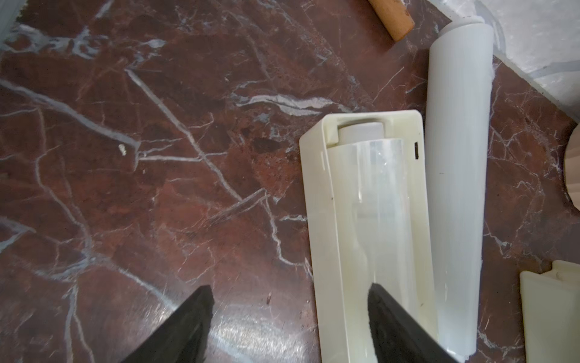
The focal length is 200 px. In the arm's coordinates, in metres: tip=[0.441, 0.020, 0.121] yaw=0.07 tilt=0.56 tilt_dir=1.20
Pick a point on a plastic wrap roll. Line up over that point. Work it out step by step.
Plastic wrap roll: pixel (462, 50)
Going straight down, the gripper lands at: (260, 238)
Offset right in the picture ≈ 0.200 m
Offset up in the picture ≈ 0.178 m
Picture right, in the arm's axes = (cos(yaw), sin(yaw)) = (cos(0.07), sin(0.07)) = (0.998, 0.070)
Picture up, in the arm's axes = (-sin(yaw), cos(yaw)) = (-0.070, 0.998)
Move = offset right · picture right + offset up · picture up = 0.200 · (0.998, 0.070) + 0.178 · (-0.070, 0.998) = (0.187, 0.192) m
New position = tip + move = (0.441, 0.020) + (0.187, 0.192) = (0.628, 0.212) m
Distance to move = √(0.187² + 0.192²) = 0.268 m
Lined up to begin with (within 0.02 m)? 0.268 ≥ 0.02, so no
